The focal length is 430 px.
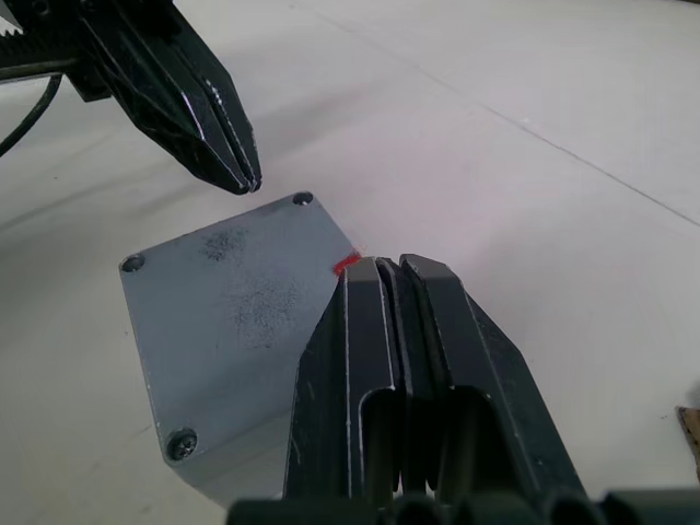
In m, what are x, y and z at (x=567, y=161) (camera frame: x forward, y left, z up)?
(0.253, -0.129, 0.057)

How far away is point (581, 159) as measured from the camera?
0.255m

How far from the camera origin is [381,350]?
63 mm

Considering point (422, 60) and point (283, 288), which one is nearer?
point (283, 288)

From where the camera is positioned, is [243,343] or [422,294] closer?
[422,294]

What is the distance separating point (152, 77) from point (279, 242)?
0.060 m

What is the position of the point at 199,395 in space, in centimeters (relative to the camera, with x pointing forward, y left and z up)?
(10.3, 3.6, -3.3)

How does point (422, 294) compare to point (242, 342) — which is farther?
point (242, 342)

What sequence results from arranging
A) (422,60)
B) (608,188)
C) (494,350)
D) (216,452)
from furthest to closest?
(422,60)
(608,188)
(216,452)
(494,350)

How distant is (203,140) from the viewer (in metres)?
0.120

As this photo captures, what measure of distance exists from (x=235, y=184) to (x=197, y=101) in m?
0.026

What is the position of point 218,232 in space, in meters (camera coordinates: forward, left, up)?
(0.140, 0.043, 0.008)

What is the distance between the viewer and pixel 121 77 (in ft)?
0.403

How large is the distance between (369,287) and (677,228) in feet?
0.690

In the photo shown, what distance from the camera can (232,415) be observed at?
0.099 m

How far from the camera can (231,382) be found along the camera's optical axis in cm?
10.4

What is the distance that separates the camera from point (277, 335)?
0.371ft

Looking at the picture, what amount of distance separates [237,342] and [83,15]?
103mm

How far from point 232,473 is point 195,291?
5.0 cm

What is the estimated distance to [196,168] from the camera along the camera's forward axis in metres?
0.133

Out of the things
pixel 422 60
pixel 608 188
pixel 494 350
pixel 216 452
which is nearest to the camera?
pixel 494 350

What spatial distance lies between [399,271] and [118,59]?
0.334 feet

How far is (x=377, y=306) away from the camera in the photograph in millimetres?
72
